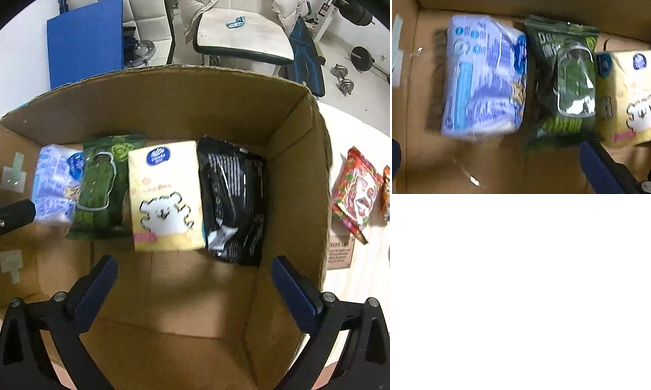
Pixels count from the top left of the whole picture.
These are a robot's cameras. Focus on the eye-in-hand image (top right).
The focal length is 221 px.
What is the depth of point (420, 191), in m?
0.196
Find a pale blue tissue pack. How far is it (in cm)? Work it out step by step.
Position in the image: (483, 79)
Edges: (482, 134), (489, 15)
Size in the image = √((489 - 482)² + (134 - 15)²) = 119 px
True size ≈ 9.5 cm
Depth = focal length × true size / size in the image = 221 × 9.5 / 119 = 17.6 cm
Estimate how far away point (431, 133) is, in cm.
20.0
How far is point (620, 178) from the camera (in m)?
0.070
